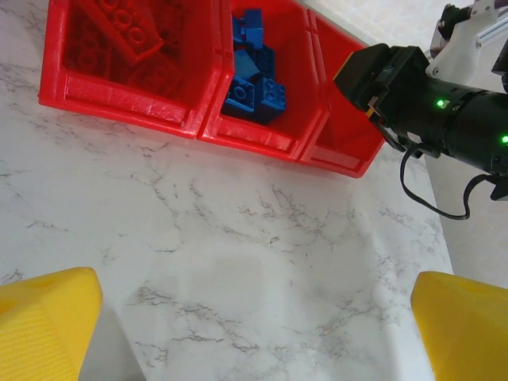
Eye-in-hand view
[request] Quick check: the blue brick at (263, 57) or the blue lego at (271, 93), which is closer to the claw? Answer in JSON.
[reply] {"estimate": "blue lego"}
